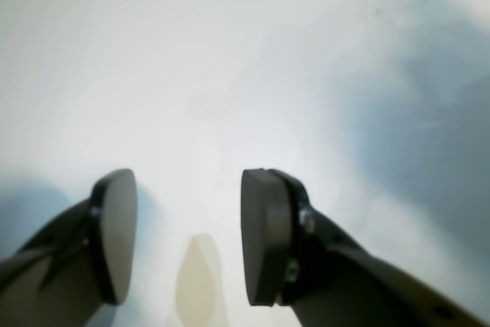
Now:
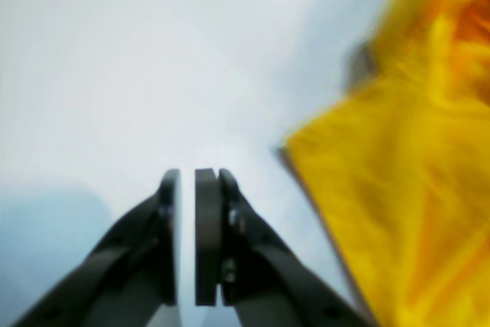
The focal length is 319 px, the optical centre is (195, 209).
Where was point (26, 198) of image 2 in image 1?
[139, 91]
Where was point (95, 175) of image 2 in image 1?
[203, 71]
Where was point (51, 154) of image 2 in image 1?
[161, 51]
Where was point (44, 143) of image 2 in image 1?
[154, 40]
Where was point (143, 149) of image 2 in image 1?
[249, 46]
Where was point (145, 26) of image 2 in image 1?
out of view
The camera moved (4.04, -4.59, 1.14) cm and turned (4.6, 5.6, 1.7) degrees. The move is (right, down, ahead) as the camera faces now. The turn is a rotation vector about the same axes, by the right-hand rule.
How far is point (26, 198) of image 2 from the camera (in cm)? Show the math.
Same point in image 1: (139, 91)
Lens distortion: small
Corrected for the turn = (139, 91) rotated by (-4.6, -5.6, -1.7) degrees = (105, 119)
Shift in x = 105 - 26 = 79 px
Pixels from centre = 105 - 195 = -90 px
Depth = (focal length · move right - pixels from centre · move ahead) / shift = (319 · 4.04 - (-90) · 1.14) / 79 = (1288.76 - (-102.6)) / 79 = 1391.36 / 79 = 17.6 cm
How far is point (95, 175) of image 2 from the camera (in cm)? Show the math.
Same point in image 1: (203, 71)
Lens distortion: small
Corrected for the turn = (203, 71) rotated by (-4.6, -5.6, -1.7) degrees = (168, 100)
Shift in y = 100 - 175 = -75 px
Pixels from centre = 100 - 209 = -109 px
Depth = (focal length · move down - pixels from centre · move ahead) / shift = (319 · (-4.59) - (-109) · 1.14) / (-75) = (-1464.21 - (-124.26)) / (-75) = -1339.95 / (-75) = 17.9 cm
